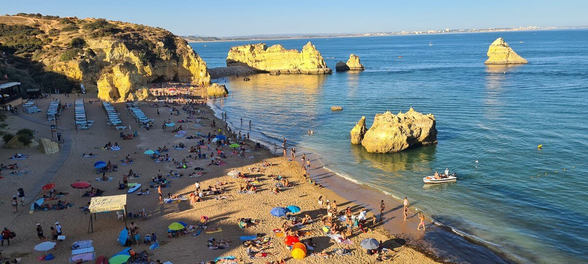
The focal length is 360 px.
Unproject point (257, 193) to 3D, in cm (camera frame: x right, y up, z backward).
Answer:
(-239, -409, -2423)

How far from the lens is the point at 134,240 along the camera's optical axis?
1727 cm

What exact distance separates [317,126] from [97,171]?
24.1m

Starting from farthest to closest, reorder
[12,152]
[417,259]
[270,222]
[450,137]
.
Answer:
[450,137] > [12,152] > [270,222] > [417,259]

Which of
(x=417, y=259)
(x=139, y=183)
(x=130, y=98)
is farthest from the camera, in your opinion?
(x=130, y=98)

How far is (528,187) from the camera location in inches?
955

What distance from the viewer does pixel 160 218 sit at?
2011cm

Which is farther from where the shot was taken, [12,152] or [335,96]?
[335,96]

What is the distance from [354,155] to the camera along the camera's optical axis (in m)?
32.4

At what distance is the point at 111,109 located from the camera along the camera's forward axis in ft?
146

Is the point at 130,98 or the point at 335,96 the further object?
the point at 335,96

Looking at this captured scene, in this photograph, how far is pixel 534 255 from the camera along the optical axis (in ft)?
56.9

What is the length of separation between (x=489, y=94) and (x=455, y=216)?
146 feet

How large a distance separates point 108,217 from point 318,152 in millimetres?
18618

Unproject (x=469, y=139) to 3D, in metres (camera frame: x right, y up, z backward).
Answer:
(16.88, -0.68, -35.16)

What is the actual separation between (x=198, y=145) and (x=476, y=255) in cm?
2478

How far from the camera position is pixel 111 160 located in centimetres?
2934

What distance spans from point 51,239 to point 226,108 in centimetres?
4016

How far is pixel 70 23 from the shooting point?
78.9 m

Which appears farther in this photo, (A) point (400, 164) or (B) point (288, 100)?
(B) point (288, 100)

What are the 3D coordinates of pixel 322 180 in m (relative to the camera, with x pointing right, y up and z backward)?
(2.12, -3.61, -27.03)

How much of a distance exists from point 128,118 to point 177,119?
5.57m

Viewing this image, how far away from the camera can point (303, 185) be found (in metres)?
26.1
